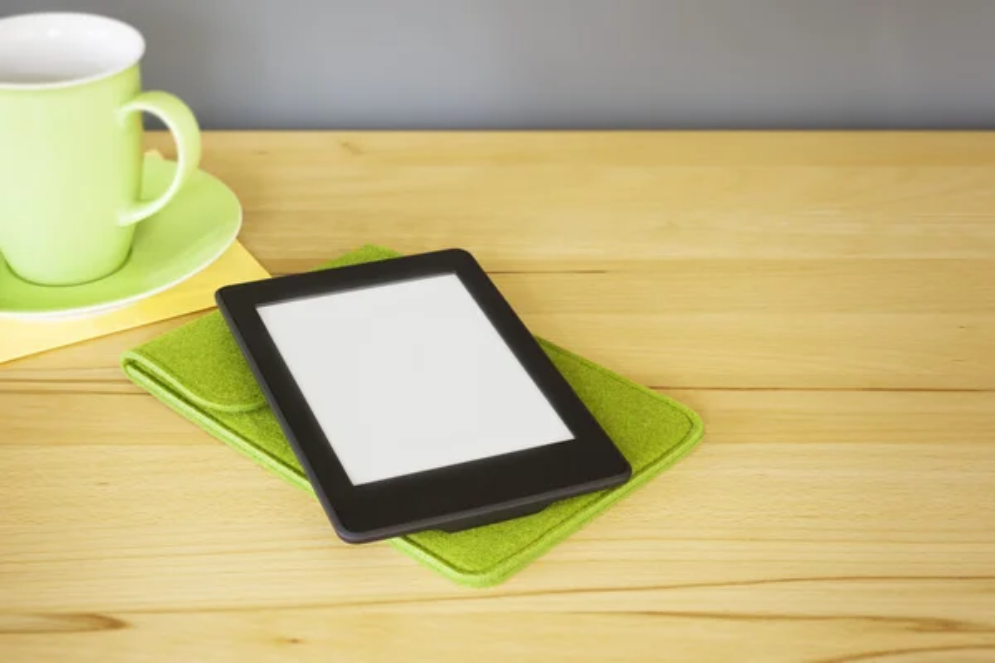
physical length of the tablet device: 7.4 inches
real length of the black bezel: 7.1 inches
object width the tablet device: 5.1 inches
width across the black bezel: 4.6 inches
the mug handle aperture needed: 1.6 inches
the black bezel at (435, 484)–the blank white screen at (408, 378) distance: 3.0 inches
